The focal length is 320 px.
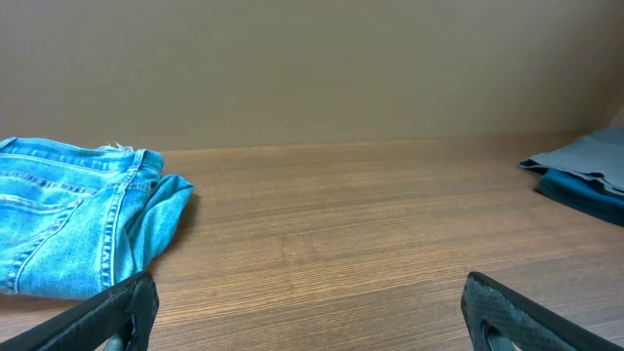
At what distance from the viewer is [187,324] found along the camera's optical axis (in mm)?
276

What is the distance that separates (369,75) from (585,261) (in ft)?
1.41

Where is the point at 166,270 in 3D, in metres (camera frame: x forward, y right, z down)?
(0.328, -0.153, 0.098)

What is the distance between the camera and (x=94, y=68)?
0.48 meters

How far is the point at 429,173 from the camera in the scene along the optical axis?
1.847 ft

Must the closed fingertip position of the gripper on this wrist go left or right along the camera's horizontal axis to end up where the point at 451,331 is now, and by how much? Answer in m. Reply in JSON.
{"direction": "right", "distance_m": 0.128}

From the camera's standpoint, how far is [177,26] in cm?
47.9

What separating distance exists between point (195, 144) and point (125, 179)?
0.21 metres

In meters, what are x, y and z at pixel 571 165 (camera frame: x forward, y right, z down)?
(0.561, 0.464, -0.021)

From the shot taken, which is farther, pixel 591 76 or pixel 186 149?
pixel 591 76

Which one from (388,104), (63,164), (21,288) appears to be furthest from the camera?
(388,104)

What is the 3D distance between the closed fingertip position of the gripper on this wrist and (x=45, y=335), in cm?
6.1

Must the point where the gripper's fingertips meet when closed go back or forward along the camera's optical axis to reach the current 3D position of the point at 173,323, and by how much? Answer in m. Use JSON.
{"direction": "forward", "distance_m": 0.181}

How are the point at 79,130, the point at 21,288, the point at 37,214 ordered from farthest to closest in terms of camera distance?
the point at 79,130, the point at 37,214, the point at 21,288

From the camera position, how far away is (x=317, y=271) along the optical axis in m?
0.34

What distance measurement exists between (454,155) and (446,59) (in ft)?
0.62

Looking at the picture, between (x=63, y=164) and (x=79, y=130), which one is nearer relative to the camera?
(x=63, y=164)

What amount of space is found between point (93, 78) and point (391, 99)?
20.53 inches

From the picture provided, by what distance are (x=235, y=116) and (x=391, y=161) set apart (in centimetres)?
29.9

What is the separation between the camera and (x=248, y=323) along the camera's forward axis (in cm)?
28.1

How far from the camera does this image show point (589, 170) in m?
0.54

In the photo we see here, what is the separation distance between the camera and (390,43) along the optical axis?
1.885 ft

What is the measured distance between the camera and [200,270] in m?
0.33

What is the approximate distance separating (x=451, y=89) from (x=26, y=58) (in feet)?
2.41

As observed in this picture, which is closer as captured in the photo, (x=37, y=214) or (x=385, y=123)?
(x=37, y=214)

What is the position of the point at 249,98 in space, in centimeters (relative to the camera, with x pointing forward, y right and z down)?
(56.4, -11.4, -13.9)

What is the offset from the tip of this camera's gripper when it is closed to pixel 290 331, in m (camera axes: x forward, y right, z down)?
(0.181, -0.019, 0.102)
